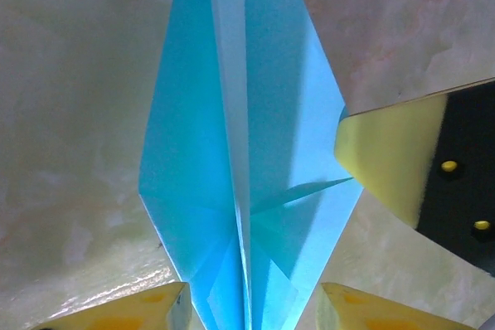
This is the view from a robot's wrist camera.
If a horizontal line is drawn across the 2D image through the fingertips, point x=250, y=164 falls above it.
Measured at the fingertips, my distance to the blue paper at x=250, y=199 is 4.5 cm.
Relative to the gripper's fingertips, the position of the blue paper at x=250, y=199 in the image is higher.
